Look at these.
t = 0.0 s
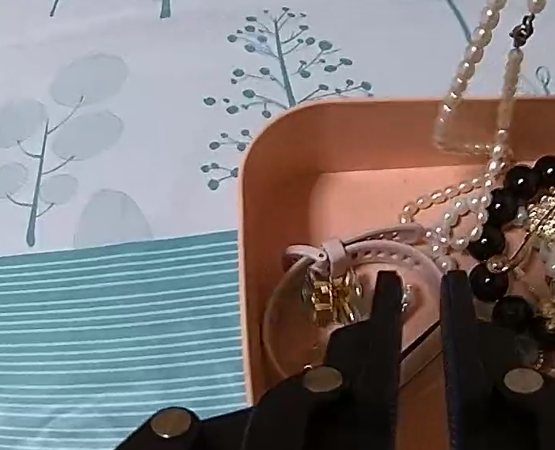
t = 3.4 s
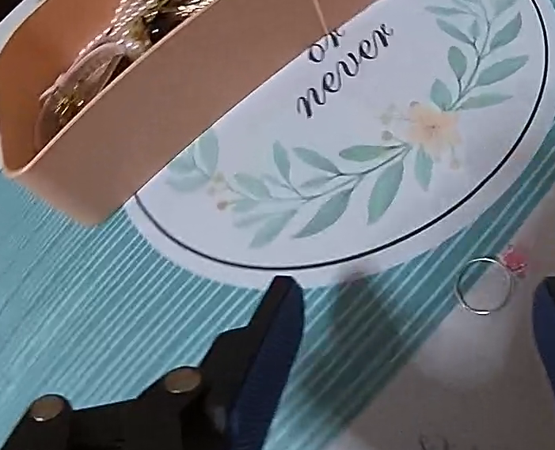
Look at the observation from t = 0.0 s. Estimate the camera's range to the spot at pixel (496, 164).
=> about 7in
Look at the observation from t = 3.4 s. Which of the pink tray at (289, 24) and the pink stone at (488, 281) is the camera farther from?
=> the pink tray
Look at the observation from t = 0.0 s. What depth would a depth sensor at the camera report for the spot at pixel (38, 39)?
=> about 10in
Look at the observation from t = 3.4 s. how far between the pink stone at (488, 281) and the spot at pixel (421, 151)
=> about 2in
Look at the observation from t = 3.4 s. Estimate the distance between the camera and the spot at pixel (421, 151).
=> about 6in
